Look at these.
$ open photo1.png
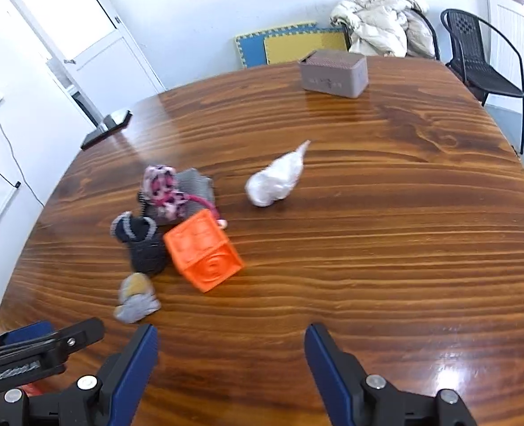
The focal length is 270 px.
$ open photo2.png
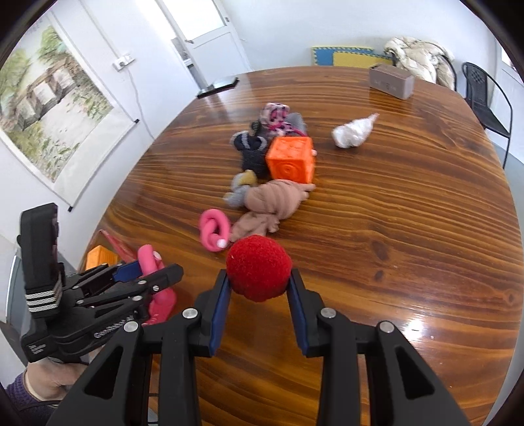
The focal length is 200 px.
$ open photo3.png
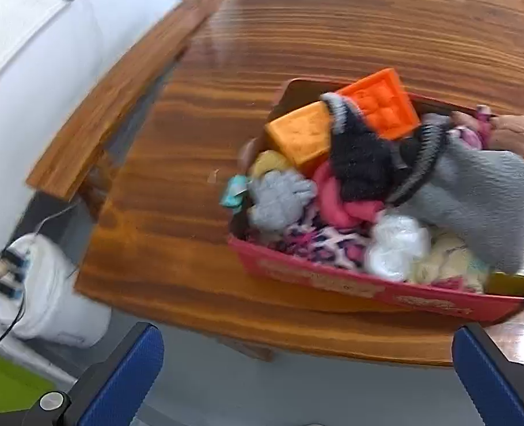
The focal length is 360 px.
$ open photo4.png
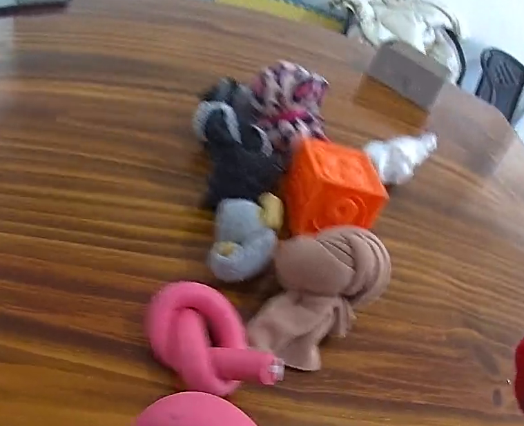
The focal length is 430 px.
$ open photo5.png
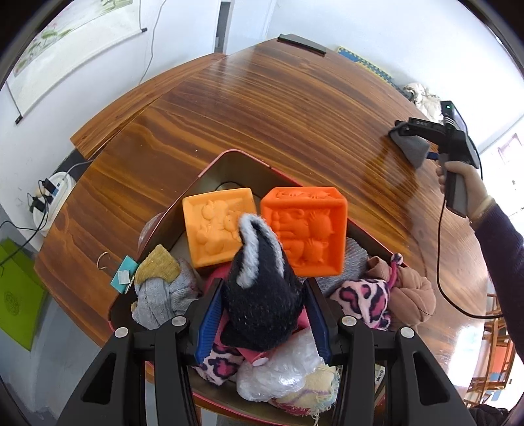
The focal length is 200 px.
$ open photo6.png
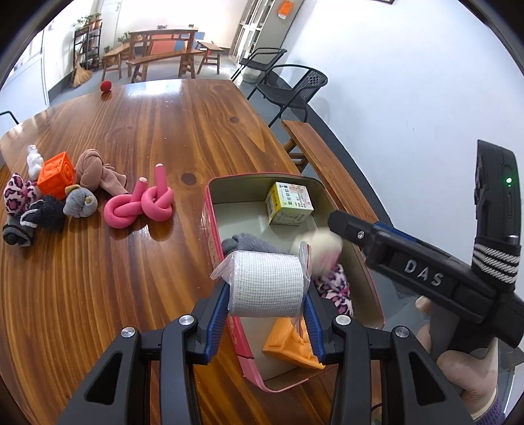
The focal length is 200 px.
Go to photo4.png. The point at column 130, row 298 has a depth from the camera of 214 mm.
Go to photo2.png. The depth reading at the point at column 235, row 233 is 244 mm.
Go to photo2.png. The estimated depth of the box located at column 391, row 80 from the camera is 278 mm.
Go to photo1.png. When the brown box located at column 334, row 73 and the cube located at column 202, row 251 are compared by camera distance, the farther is the brown box.
